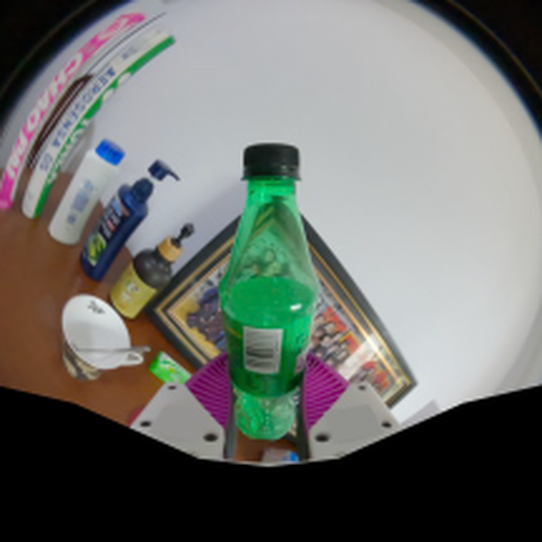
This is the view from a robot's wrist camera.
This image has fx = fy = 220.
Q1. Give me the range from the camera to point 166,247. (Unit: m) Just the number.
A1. 0.303

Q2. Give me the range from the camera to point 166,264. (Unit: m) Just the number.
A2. 0.315

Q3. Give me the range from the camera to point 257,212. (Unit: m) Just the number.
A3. 0.094

